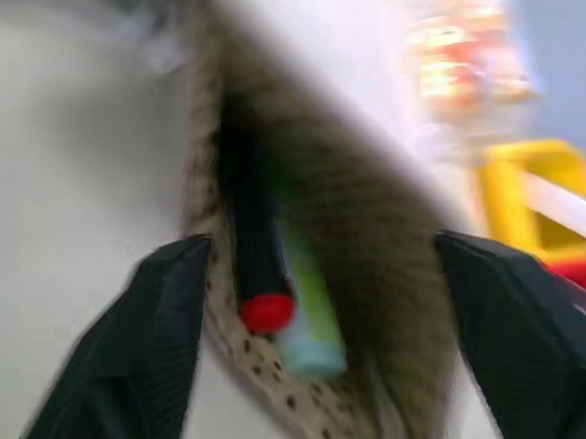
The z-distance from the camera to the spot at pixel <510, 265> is 7.4 cm.
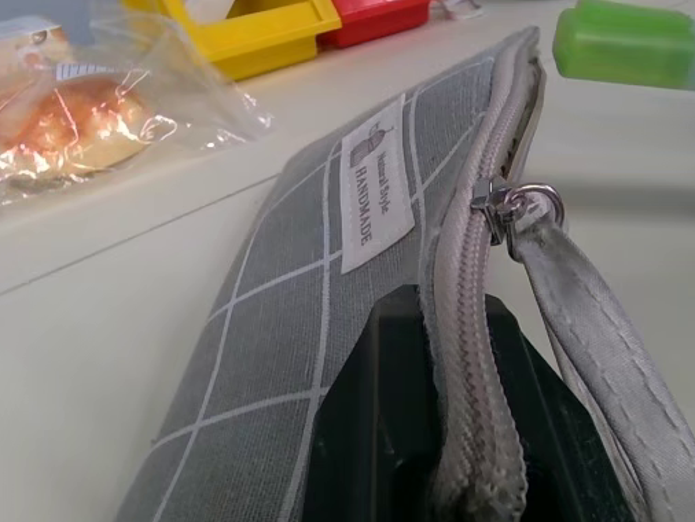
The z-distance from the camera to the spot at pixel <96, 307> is 20.6 cm.
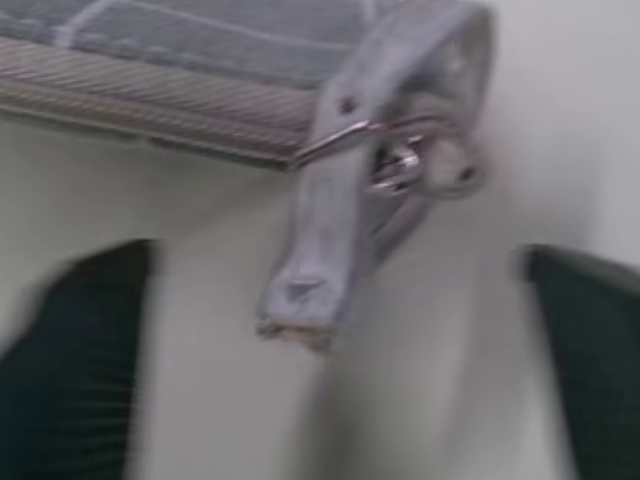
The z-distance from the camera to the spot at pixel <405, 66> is 10.0 cm.
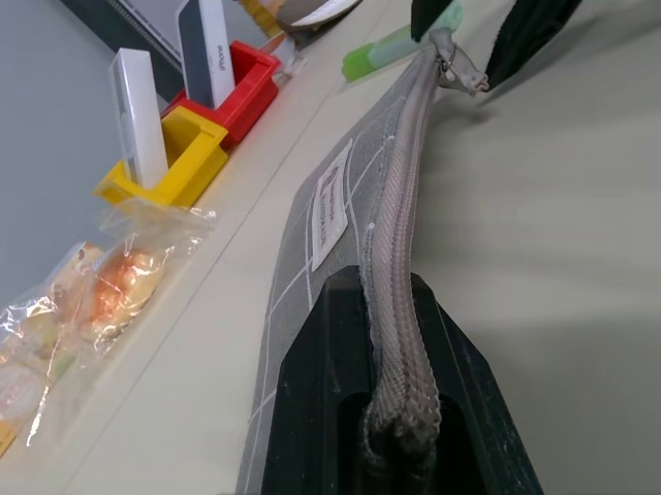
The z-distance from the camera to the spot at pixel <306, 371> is 6.5 cm.
